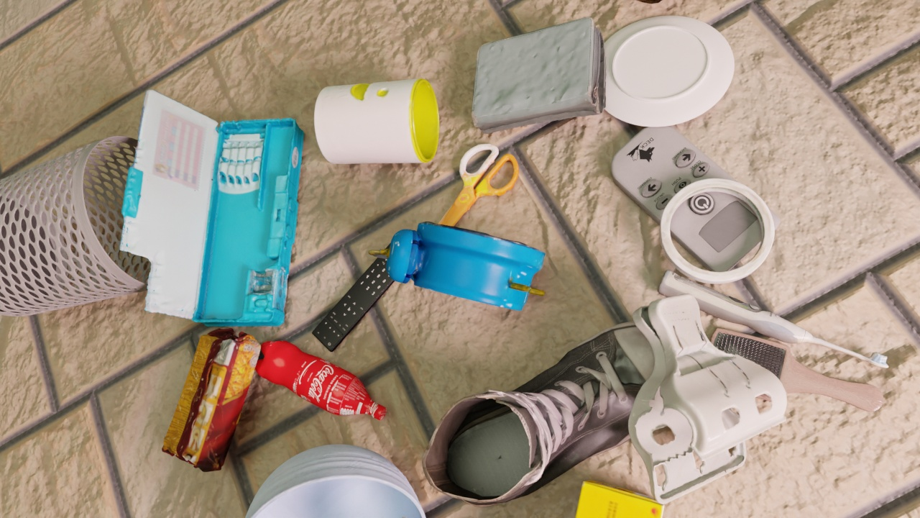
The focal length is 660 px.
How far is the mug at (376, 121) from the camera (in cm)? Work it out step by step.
Edges: (314, 121), (439, 121)
Actual size across the line of sight ≈ 12.8 cm
Apparent size = 439 - 314 = 125 px
Distance = focal length * actual size / apparent size = 660 * 12.8 / 125 = 67.6 cm
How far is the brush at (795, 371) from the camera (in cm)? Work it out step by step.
Edges: (713, 333), (876, 410)
Actual size across the line of sight ≈ 14.9 cm
Apparent size = sqrt((876 - 713)^2 + (410 - 333)^2) = 180 px
Distance = focal length * actual size / apparent size = 660 * 14.9 / 180 = 54.6 cm
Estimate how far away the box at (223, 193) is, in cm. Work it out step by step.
Edges: (208, 117), (209, 325)
Actual size across the line of sight ≈ 21.8 cm
Apparent size = sqrt((209 - 208)^2 + (325 - 117)^2) = 208 px
Distance = focal length * actual size / apparent size = 660 * 21.8 / 208 = 69.2 cm
